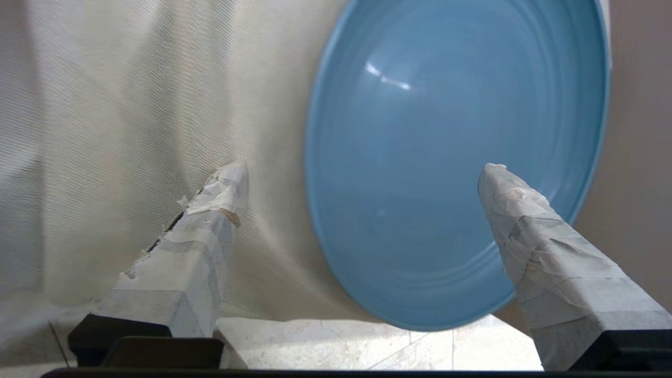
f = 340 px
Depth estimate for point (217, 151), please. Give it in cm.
11.5 cm

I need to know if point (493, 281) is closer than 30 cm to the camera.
yes

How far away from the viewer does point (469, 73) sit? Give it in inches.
6.5 in

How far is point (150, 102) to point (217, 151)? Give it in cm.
2.5 cm

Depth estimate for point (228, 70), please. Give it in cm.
10.8 cm

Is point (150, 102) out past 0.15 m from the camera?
no

